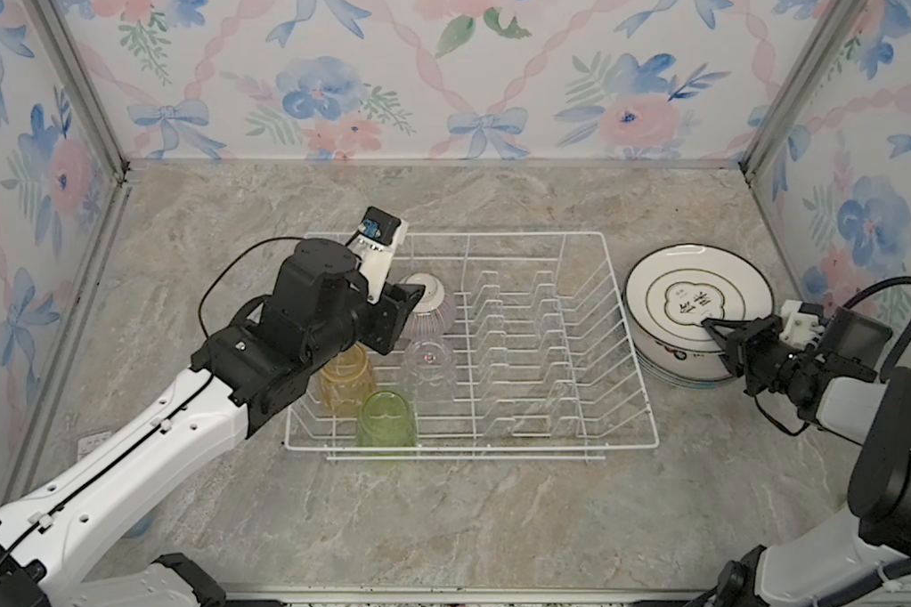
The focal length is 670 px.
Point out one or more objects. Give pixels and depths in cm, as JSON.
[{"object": "clear glass cup", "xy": [428, 365], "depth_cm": 85.4}]
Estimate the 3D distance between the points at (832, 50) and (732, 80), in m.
0.14
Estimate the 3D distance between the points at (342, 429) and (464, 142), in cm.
57.8
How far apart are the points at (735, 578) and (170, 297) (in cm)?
83.2
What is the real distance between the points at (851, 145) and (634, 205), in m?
0.33
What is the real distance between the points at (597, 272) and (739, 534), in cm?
37.4
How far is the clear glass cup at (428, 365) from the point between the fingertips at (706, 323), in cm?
41.4
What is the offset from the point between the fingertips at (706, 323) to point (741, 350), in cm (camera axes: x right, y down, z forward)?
-0.3, 2.0, -10.1
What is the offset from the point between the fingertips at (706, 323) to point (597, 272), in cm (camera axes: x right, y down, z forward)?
-14.9, -7.1, 2.5
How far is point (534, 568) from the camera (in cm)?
80.7
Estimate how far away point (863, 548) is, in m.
0.51
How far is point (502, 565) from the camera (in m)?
0.81
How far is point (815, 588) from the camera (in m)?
0.58
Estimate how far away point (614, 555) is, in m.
0.81
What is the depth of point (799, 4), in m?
1.02
